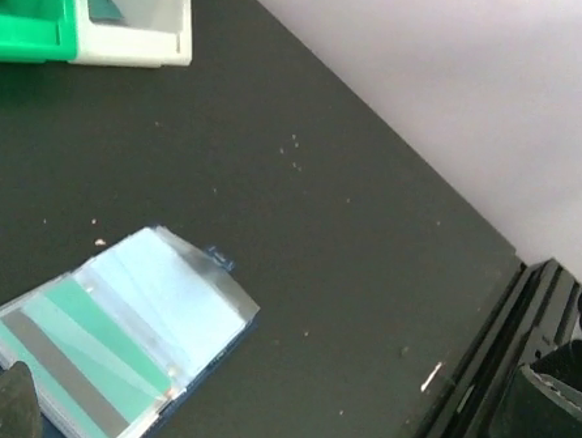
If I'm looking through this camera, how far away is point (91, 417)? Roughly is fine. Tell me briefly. The z-distance from the camera to point (91, 417) is 10 inches.
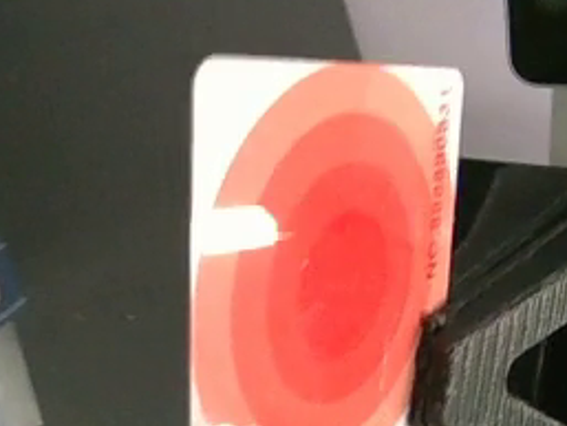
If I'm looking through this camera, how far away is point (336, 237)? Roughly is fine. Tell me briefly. The z-distance from the camera to point (336, 237) is 4 inches.
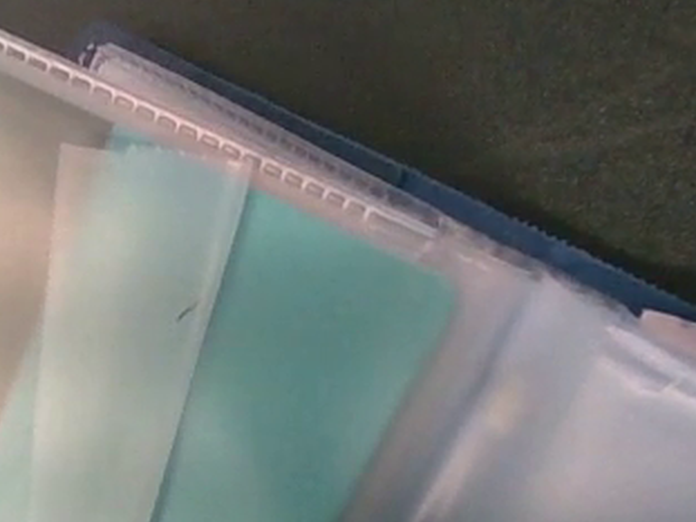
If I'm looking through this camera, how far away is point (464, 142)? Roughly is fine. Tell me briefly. The z-distance from the camera to point (464, 142) is 4 inches.
